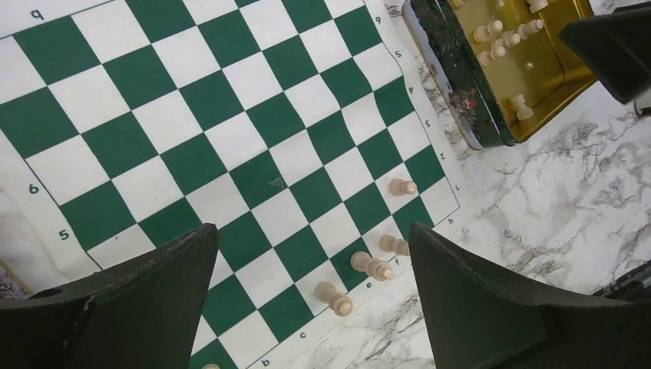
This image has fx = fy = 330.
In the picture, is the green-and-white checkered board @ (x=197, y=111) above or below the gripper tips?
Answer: Above.
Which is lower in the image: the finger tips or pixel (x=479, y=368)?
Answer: Pixel (x=479, y=368).
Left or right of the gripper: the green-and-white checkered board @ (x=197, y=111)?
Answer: Left.
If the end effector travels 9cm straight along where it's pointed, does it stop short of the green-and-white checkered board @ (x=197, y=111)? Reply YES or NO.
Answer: YES.
